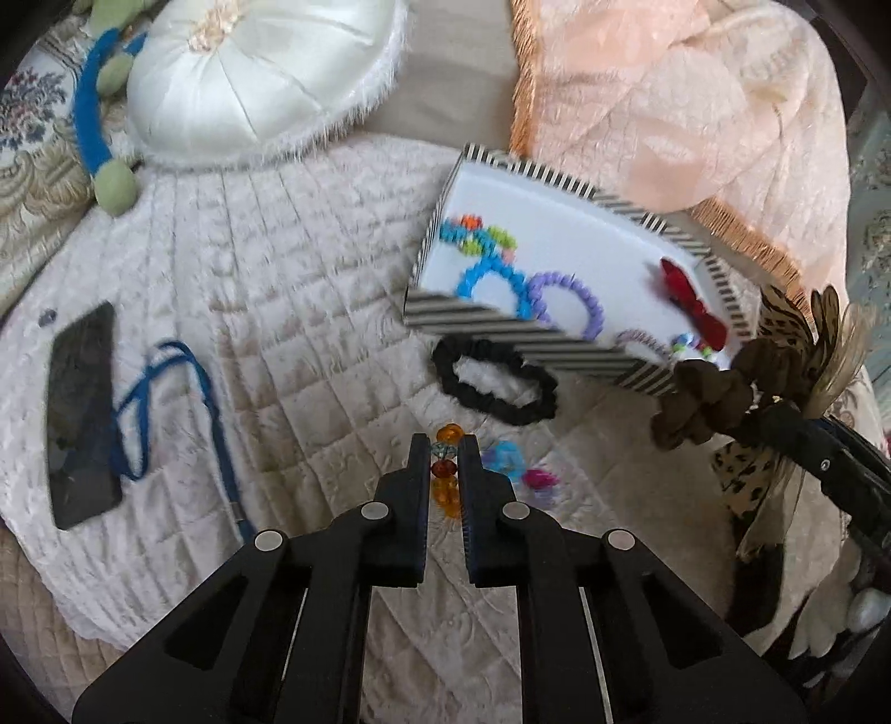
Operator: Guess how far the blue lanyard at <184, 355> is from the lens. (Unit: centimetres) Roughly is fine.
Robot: About 16 centimetres.
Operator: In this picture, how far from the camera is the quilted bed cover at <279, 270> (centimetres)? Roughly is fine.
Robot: It's about 22 centimetres away.
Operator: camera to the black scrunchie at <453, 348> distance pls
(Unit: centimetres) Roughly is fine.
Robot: Close to 20 centimetres.
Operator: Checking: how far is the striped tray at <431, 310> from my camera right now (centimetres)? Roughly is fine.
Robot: 19 centimetres or so.
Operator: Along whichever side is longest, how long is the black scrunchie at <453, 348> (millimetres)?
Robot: close to 78 millimetres
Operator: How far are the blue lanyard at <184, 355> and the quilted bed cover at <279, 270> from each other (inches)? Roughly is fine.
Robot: Somewhere around 4 inches.
